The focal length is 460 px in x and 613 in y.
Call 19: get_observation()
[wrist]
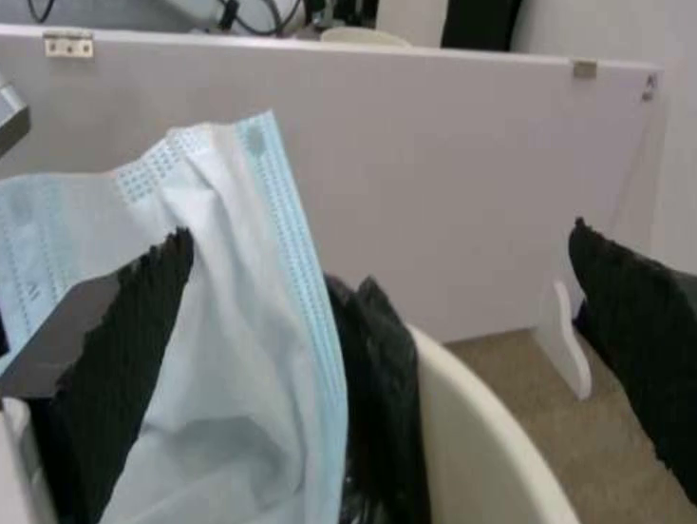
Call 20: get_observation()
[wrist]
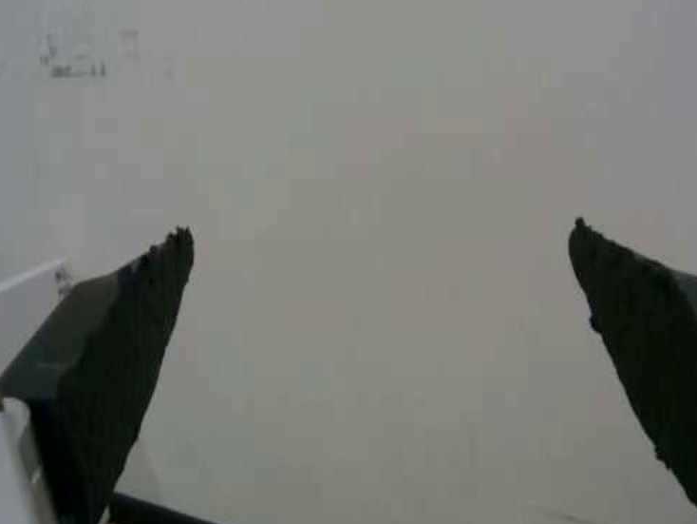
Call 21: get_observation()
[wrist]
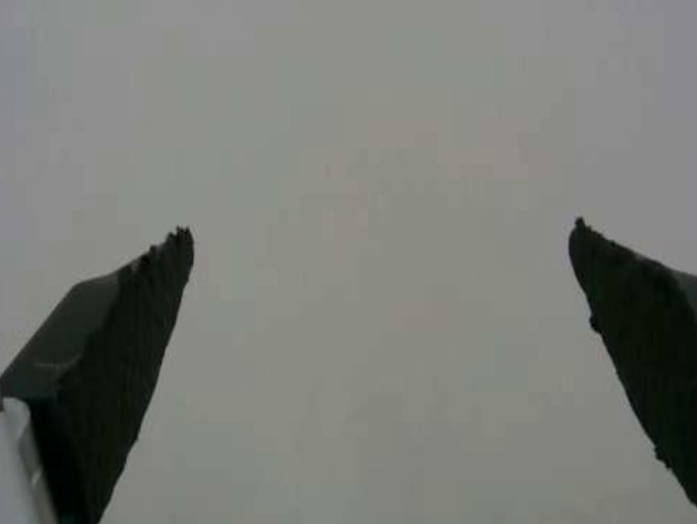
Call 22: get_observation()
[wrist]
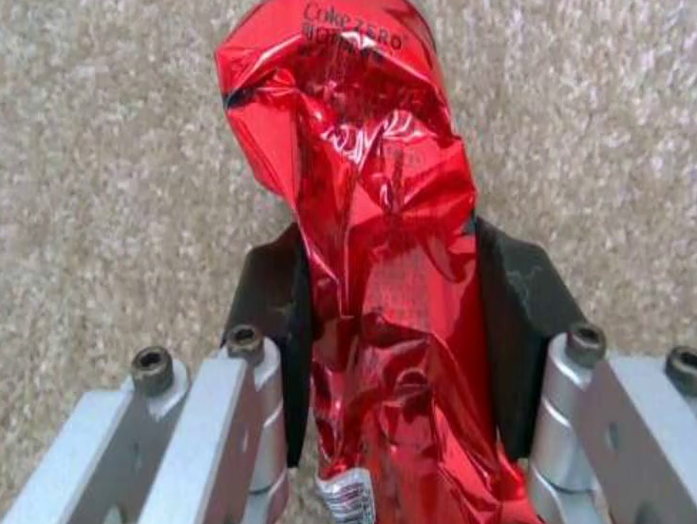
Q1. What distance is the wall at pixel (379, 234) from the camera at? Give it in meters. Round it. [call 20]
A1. About 0.63 m

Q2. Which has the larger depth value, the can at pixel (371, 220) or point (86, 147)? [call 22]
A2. Point (86, 147)

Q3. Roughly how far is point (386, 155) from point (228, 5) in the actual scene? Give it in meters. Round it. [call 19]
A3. About 0.36 m

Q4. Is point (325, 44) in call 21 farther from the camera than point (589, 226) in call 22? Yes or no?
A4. Yes

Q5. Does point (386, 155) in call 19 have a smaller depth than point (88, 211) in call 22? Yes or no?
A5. No

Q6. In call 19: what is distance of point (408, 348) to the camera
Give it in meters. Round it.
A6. About 0.20 m

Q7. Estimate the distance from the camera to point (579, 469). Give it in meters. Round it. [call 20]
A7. About 0.62 m

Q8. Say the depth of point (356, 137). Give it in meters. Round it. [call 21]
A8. About 0.37 m

